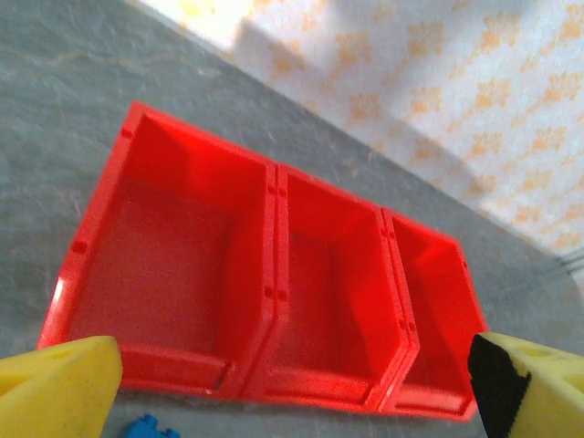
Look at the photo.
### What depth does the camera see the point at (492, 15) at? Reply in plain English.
I'd say 45 centimetres.

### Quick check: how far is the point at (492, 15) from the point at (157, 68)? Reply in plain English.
About 42 centimetres.

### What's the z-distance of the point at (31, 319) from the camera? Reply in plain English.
22 centimetres.

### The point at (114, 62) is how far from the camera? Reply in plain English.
The depth is 38 centimetres.

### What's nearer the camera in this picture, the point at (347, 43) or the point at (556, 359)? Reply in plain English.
The point at (556, 359) is the nearer one.

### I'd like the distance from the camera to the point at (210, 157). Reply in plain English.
Roughly 29 centimetres.

